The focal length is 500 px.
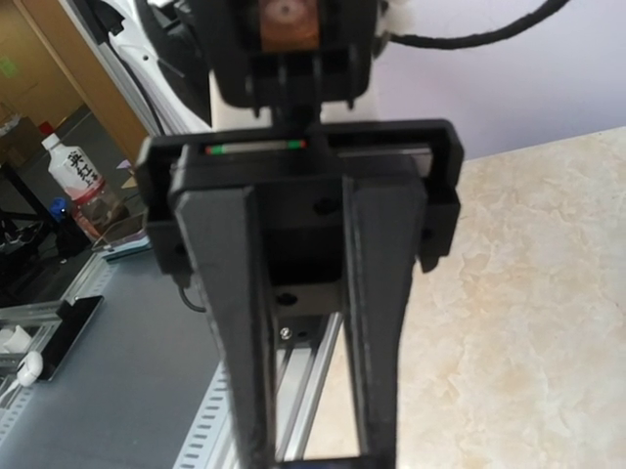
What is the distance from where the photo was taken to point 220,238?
0.425ft

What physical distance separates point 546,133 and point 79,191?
0.794 m

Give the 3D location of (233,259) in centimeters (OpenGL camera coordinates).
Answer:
(-1.9, -0.6, -12.7)

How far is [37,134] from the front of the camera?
19.649 feet

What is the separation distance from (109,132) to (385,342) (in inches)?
66.27

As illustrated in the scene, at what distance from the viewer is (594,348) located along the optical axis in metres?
0.341

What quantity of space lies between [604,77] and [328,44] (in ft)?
1.853

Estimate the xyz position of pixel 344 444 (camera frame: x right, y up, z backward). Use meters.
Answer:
(0.030, -0.169, -0.384)

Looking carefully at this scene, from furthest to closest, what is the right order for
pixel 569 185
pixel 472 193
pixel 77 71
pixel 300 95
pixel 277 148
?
pixel 77 71, pixel 472 193, pixel 569 185, pixel 277 148, pixel 300 95

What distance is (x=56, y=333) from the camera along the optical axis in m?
0.739

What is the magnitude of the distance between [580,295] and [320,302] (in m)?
0.302

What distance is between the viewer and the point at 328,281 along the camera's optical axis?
0.169 metres

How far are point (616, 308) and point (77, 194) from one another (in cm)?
87.8

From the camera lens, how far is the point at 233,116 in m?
0.155

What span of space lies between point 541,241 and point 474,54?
24.6 cm

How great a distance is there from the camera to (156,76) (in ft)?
1.403

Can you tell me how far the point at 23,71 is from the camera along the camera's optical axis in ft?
18.494

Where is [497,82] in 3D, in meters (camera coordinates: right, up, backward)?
(0.229, 0.184, -0.568)

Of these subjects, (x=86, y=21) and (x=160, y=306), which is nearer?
(x=86, y=21)

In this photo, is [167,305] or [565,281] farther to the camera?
[167,305]

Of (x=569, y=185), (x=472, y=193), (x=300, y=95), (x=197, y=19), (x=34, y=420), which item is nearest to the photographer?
(x=197, y=19)

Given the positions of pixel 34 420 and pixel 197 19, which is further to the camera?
pixel 34 420

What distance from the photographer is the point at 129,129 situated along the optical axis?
1.591 metres
